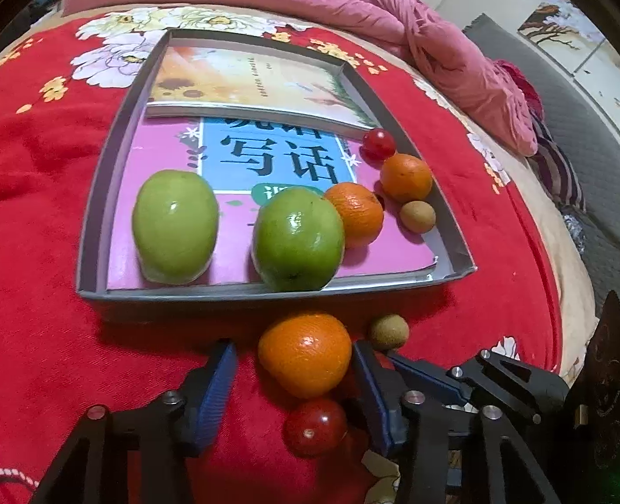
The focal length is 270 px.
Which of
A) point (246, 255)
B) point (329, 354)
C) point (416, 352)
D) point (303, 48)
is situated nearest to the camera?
point (329, 354)

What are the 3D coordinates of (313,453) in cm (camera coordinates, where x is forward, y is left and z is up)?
(9.4, -0.2, -8.8)

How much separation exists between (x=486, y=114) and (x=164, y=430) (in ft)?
2.782

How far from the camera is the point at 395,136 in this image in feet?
0.767

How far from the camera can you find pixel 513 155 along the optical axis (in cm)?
63.2

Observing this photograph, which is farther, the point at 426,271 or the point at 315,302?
the point at 426,271

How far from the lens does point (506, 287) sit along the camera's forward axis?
231 mm

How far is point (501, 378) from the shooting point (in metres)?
0.118

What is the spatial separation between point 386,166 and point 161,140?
0.160 metres

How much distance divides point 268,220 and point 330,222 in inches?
1.08

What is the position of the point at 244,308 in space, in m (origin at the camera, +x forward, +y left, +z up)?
(0.120, 0.030, -0.026)

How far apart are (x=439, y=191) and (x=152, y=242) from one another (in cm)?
20.0

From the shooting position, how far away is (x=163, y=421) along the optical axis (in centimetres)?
5.8

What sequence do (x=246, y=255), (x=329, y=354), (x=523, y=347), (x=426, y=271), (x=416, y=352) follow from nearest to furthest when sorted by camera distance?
(x=329, y=354)
(x=246, y=255)
(x=416, y=352)
(x=426, y=271)
(x=523, y=347)

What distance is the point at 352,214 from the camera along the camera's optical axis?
140 mm

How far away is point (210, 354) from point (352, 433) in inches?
3.38

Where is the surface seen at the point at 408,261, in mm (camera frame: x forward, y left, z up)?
(182, -69, -6)

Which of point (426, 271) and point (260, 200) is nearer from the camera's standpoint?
point (260, 200)

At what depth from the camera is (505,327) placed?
0.663 feet

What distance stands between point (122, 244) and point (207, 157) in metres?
0.077

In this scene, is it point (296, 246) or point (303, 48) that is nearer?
point (296, 246)

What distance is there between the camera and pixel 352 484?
103mm

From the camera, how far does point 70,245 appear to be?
0.097m
